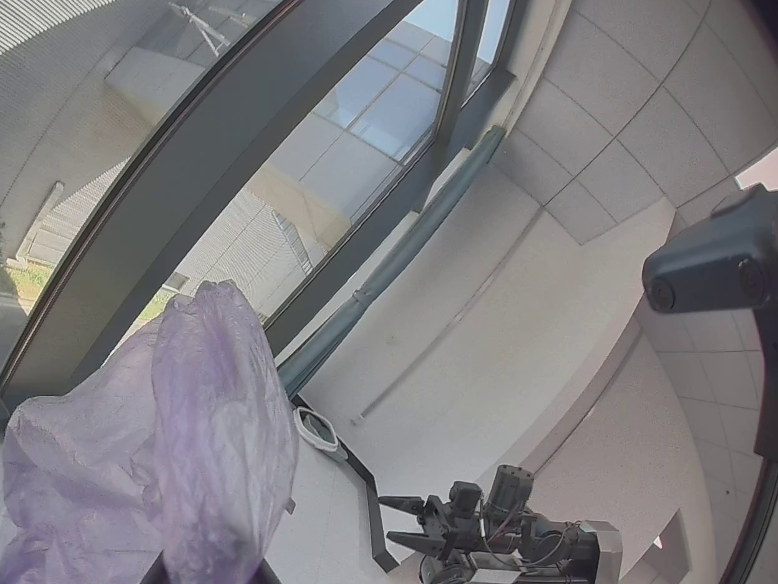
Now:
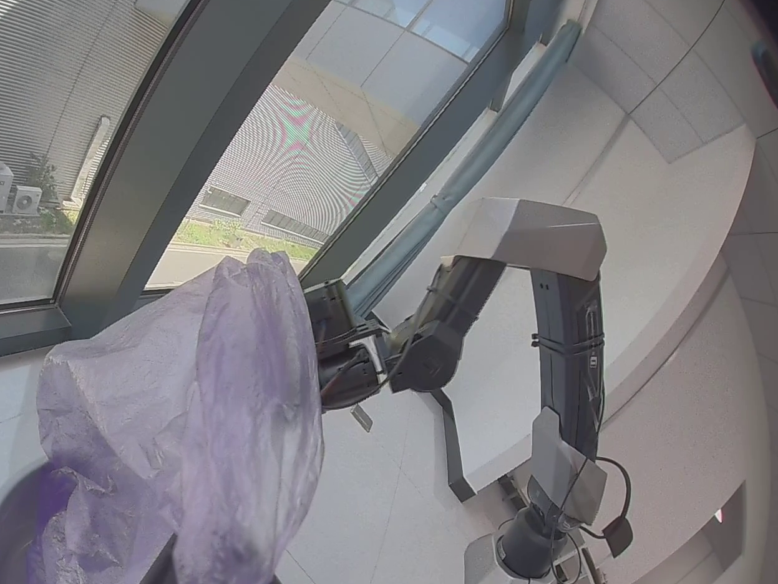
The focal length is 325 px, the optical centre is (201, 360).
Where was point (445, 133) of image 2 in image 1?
[368, 237]
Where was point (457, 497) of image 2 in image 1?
[381, 568]
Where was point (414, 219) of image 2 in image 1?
[337, 310]
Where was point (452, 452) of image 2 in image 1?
[375, 525]
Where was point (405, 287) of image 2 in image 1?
[327, 374]
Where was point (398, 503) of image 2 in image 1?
[322, 580]
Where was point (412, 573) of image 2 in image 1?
out of view
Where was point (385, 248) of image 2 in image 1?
[310, 336]
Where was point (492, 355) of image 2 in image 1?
[410, 432]
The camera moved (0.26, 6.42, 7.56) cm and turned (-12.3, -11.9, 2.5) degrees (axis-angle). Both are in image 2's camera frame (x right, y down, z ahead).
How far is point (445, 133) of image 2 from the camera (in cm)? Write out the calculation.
Same point in image 1: (368, 237)
Lens distortion: too large to triangulate
Depth ≈ 112.5 cm
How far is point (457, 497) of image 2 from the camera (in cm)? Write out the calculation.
Same point in image 1: (381, 568)
Lens distortion: too large to triangulate
Depth ≈ 137.9 cm
